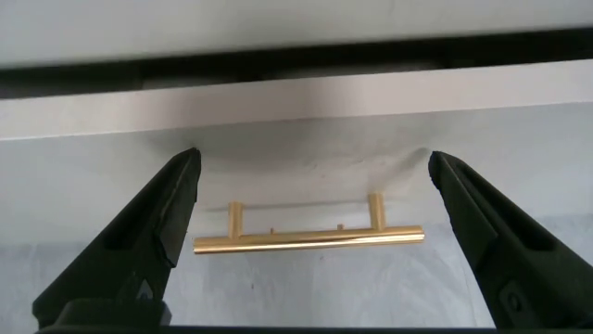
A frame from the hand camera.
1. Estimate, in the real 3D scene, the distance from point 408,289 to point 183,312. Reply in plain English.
Measured point to point, point 408,289 and point 183,312 are 17.5 inches apart.
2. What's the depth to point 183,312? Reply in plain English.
From the viewpoint of this photo, point 183,312 is 23.5 inches away.
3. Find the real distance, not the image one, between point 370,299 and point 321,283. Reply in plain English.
The straight-line distance between point 370,299 and point 321,283 is 3.9 inches.
